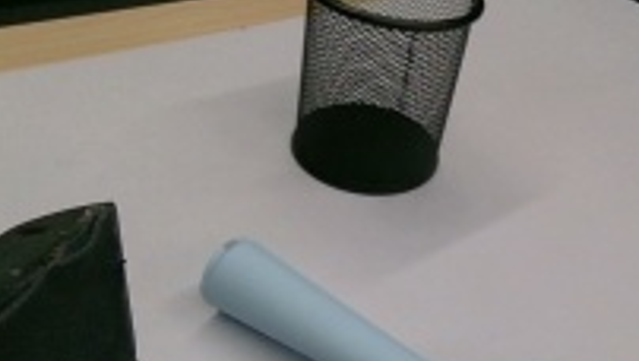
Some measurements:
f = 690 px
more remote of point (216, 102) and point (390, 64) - Point (216, 102)
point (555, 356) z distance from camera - 28.0 cm
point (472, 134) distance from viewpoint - 42.0 cm
